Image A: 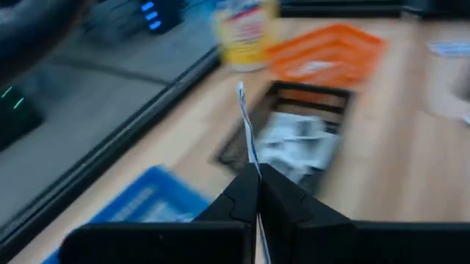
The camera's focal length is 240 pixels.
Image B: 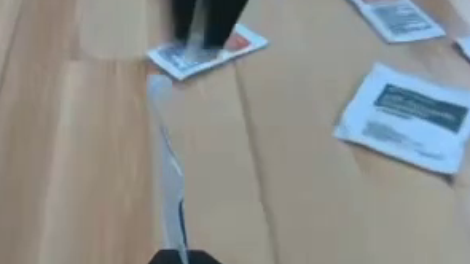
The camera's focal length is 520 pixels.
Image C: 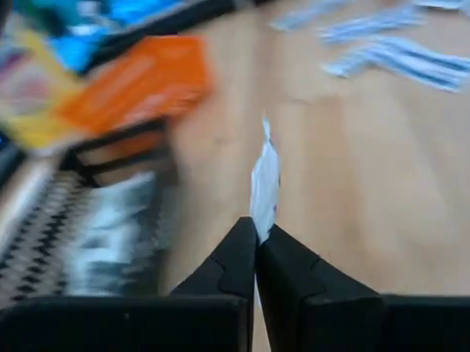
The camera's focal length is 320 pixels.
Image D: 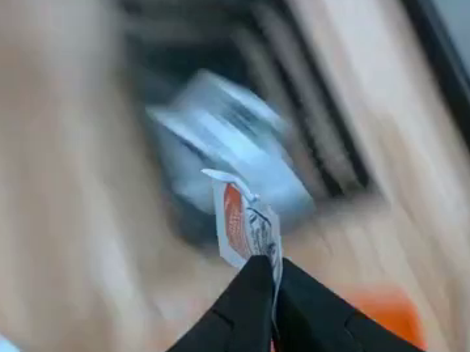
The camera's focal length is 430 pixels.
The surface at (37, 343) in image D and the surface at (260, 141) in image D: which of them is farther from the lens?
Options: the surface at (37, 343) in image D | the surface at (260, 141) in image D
the surface at (260, 141) in image D

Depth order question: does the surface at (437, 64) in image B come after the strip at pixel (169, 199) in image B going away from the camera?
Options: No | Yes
Yes

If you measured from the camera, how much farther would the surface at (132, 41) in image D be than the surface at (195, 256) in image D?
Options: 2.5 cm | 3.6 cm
3.6 cm

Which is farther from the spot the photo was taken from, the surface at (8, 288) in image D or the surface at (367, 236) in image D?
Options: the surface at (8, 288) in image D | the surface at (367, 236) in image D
the surface at (367, 236) in image D

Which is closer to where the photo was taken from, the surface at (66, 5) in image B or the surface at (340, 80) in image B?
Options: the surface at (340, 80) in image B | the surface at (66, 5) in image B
the surface at (340, 80) in image B

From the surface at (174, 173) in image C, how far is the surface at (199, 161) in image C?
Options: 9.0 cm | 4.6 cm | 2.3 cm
4.6 cm

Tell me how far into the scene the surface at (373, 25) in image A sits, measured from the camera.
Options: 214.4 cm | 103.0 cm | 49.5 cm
49.5 cm

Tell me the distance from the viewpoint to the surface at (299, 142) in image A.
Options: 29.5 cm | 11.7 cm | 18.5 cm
29.5 cm

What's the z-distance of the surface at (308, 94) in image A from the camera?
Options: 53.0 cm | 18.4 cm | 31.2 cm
31.2 cm

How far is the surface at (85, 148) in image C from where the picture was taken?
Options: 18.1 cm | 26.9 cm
26.9 cm

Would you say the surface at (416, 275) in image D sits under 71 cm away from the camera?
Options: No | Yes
Yes

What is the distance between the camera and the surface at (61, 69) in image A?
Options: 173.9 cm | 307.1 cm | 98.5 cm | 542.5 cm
307.1 cm

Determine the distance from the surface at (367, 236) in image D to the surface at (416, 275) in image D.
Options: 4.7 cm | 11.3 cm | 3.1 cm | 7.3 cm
4.7 cm

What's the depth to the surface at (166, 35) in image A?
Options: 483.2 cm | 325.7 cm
325.7 cm

